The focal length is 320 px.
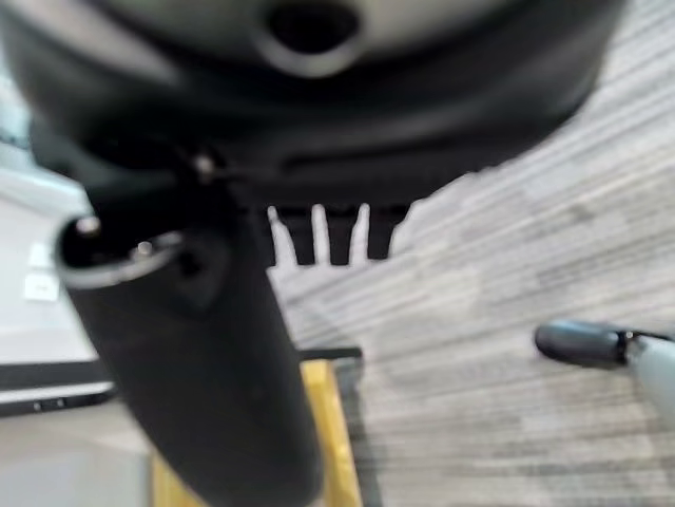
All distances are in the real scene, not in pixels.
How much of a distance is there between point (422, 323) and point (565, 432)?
294mm

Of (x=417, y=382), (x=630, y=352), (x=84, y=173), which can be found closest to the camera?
(x=84, y=173)

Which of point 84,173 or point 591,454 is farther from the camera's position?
point 591,454

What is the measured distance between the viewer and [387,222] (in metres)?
0.111

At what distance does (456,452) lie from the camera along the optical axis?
0.626 meters

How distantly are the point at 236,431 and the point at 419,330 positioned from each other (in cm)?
65.3

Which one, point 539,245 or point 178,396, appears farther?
point 539,245

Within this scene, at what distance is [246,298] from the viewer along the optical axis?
6.1 cm

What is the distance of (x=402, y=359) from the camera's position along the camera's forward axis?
2.289ft

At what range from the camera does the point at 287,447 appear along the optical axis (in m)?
0.076

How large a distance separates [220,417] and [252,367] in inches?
0.50

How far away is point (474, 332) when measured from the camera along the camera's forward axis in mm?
621

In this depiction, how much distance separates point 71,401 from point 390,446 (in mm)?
627

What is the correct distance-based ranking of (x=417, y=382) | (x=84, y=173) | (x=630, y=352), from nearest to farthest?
(x=84, y=173), (x=630, y=352), (x=417, y=382)

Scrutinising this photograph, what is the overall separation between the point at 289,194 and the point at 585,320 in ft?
2.095

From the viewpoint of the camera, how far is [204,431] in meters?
0.066

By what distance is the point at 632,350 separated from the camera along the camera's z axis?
1.529 feet

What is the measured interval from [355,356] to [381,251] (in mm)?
665

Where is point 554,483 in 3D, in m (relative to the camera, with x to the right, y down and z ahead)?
(0.371, 0.376, 0.537)

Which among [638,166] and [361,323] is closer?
[638,166]

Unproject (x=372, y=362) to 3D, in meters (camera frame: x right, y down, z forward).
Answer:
(0.084, 0.233, 0.739)

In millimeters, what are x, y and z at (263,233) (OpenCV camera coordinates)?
(-26, -10, 112)

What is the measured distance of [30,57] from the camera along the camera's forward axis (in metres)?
0.038
